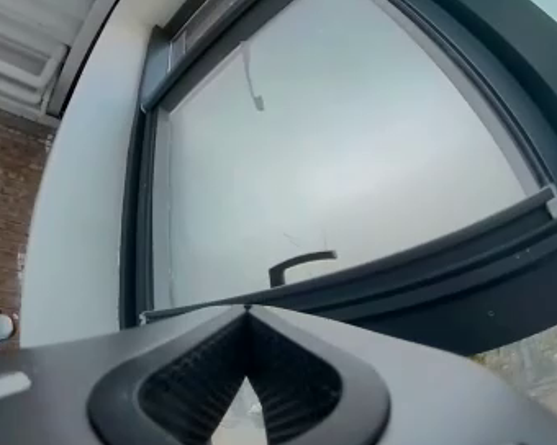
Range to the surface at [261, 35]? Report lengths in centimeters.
I'd estimate 58.5 cm.
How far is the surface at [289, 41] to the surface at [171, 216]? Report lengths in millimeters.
Close to 587 mm.
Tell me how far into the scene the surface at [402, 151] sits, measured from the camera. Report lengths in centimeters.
Roughly 35.0 cm from the viewpoint.
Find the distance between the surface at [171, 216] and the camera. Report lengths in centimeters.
Roughly 68.9 cm.
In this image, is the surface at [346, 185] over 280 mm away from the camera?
Yes.
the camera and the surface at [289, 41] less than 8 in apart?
No.
